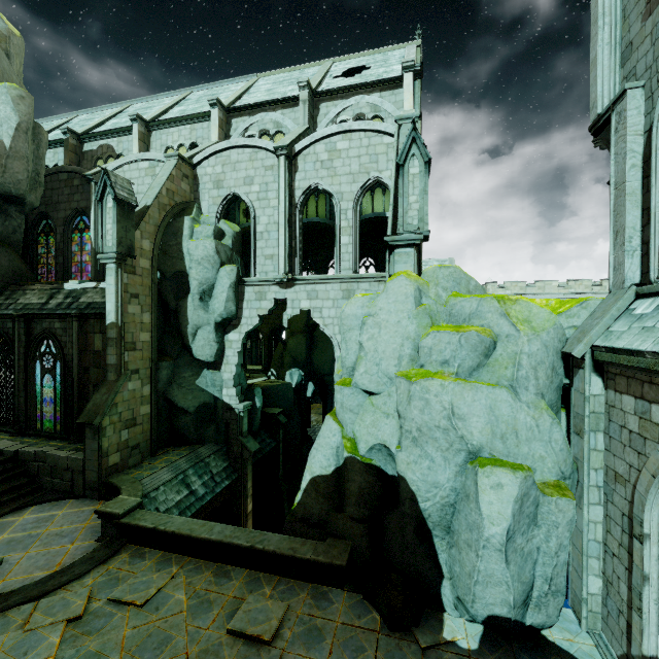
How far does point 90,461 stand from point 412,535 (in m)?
12.3

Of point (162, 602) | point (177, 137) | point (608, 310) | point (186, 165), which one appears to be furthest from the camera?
point (177, 137)

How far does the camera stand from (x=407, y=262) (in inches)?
404

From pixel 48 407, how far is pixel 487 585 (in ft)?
103

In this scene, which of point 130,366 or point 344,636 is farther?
point 130,366

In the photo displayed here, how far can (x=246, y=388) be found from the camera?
18828 mm

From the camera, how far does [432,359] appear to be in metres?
8.35

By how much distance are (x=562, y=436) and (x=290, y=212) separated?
14.1 m

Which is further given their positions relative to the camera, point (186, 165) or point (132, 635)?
point (186, 165)

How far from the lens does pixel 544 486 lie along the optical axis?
6.91 metres

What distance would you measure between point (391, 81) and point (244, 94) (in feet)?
36.1

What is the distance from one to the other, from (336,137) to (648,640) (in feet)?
61.0

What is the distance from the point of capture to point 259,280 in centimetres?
1652

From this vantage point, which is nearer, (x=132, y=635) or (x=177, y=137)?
(x=132, y=635)

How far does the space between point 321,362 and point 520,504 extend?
23393 millimetres

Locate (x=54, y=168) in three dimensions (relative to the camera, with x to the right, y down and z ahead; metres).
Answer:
(-16.94, -9.91, 20.27)

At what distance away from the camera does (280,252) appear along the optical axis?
52.5 ft

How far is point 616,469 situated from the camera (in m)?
6.64

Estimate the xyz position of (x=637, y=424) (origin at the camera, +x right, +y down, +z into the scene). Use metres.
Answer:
(5.62, 1.73, 6.00)

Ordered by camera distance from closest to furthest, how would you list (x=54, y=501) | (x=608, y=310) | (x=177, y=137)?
1. (x=608, y=310)
2. (x=54, y=501)
3. (x=177, y=137)

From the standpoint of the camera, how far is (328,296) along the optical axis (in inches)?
622

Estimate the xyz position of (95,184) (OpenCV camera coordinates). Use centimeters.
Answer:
(-1355, -837, 1906)

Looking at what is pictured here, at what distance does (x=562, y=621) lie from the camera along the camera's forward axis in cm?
757
